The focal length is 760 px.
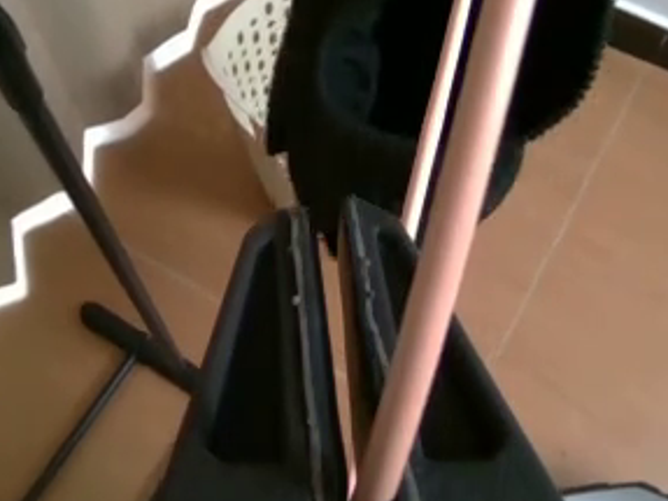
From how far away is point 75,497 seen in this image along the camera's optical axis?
1.155 meters

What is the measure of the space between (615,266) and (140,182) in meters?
0.915

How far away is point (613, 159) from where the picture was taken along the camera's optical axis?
158.1 centimetres

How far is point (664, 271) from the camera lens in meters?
1.455

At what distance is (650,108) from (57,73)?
1194 mm

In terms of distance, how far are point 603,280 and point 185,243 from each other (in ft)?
2.567

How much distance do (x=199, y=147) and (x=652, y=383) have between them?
0.935 m

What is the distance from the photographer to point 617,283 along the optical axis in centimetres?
144.6

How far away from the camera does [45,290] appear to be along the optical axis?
1335mm

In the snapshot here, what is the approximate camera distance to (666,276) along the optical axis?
1.449m

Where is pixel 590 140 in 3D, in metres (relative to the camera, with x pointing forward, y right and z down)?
(1.606, 0.521, -0.224)

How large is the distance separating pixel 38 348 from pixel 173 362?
289 millimetres

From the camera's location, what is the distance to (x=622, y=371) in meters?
1.360

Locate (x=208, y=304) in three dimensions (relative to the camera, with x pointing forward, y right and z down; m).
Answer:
(1.307, -0.224, 0.094)

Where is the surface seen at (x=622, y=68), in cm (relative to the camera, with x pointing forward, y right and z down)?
(169.0, 61.6, -39.1)

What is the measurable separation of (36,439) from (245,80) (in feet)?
2.265

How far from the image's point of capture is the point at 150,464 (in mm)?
1176

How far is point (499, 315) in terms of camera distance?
1417 millimetres
